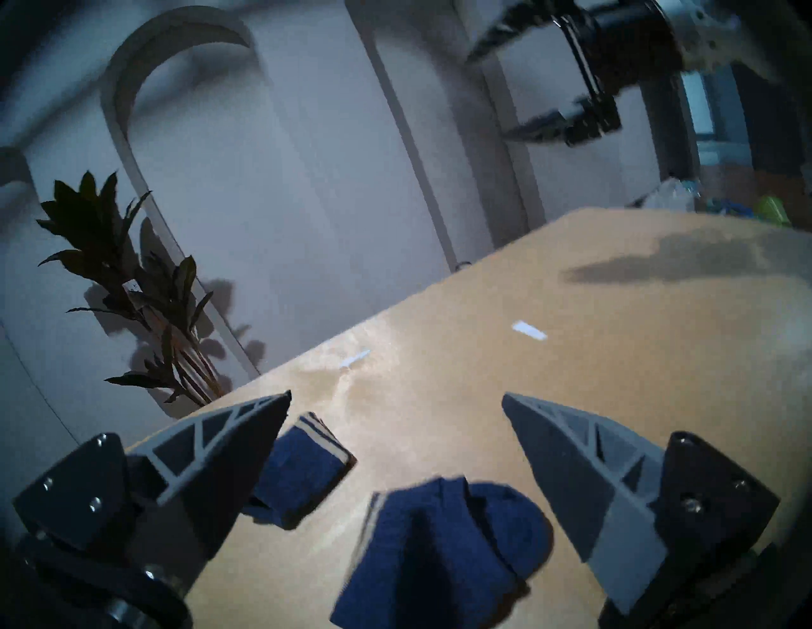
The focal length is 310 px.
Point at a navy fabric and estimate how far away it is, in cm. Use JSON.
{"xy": [305, 463], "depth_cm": 24.4}
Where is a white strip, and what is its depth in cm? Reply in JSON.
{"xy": [520, 326], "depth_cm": 33.0}
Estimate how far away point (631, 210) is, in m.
0.48
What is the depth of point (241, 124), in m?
1.46
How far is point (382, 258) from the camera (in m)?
1.72
